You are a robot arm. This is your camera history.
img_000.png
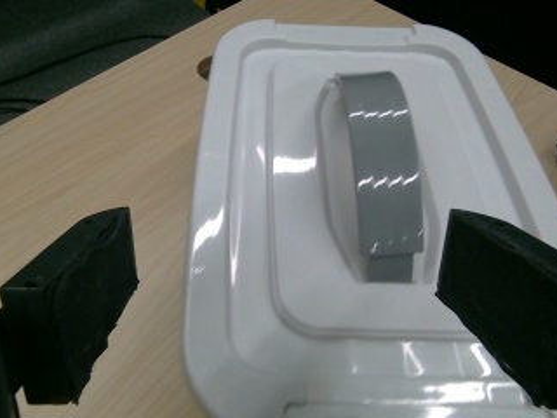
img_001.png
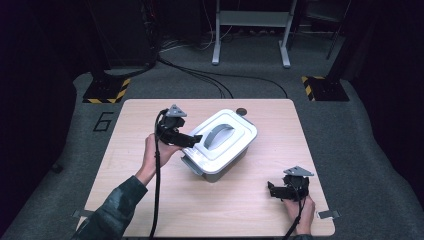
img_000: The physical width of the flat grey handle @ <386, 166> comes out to 3 centimetres.
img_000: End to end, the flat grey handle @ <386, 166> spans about 10 centimetres.
